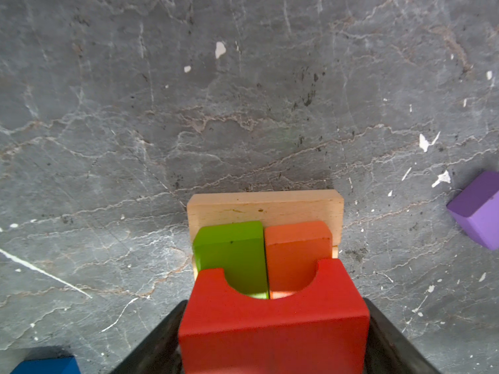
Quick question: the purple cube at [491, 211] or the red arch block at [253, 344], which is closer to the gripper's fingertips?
The red arch block

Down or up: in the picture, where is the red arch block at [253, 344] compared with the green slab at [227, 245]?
Down

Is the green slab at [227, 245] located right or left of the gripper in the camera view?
Left

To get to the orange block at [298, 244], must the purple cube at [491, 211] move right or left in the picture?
Left

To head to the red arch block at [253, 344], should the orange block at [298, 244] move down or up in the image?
Down

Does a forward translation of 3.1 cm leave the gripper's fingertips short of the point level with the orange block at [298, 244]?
Nope

